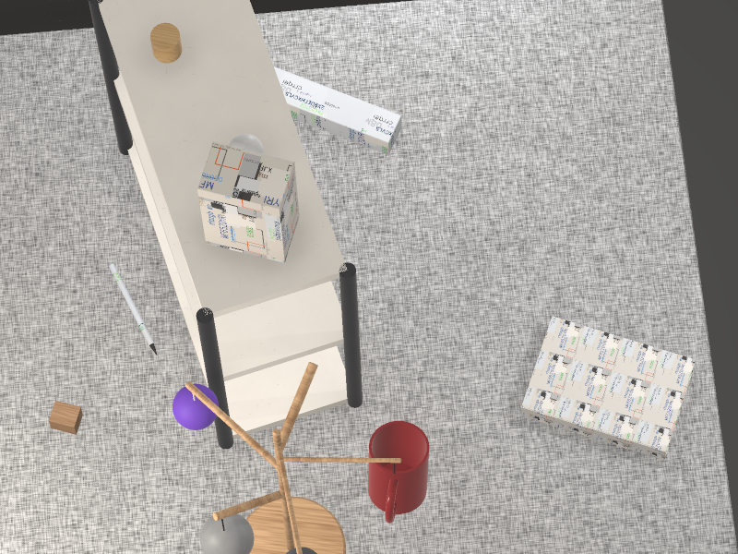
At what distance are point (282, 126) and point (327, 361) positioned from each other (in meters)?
0.448

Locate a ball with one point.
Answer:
(228, 538)

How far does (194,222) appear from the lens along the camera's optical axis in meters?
3.856

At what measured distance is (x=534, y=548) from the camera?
415.2 cm

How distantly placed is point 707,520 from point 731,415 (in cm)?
76.4

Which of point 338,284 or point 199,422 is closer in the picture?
point 199,422

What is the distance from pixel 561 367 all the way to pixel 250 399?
1.337 feet

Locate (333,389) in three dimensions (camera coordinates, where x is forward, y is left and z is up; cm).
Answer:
(422.4, 4.6, -14.6)

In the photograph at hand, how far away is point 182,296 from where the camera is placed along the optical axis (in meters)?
4.278

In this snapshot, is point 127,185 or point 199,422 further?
point 127,185

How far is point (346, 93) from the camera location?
4407mm

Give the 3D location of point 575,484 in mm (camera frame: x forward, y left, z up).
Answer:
(4185, -267, -268)

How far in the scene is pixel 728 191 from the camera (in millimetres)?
5055

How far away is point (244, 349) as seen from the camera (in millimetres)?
4020

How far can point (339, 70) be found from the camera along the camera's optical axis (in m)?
4.421

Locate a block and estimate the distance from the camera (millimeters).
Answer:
[65,417], 4201 millimeters

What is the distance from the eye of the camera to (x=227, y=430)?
4.151 metres

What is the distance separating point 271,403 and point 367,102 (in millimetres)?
440
